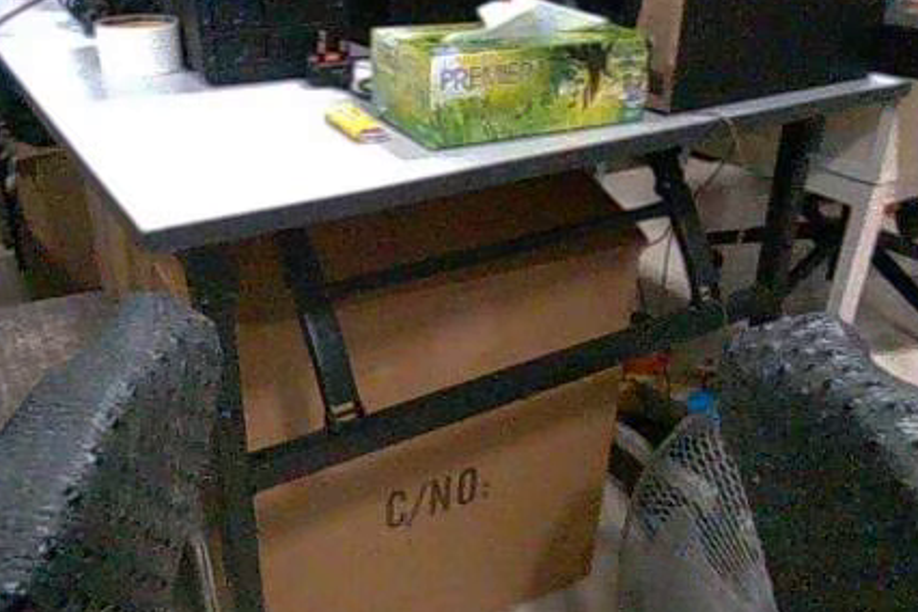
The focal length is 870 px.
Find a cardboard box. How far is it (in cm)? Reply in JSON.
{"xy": [457, 95], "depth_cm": 63.0}
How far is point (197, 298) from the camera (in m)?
0.608
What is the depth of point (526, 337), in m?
0.956
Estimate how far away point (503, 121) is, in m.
0.654
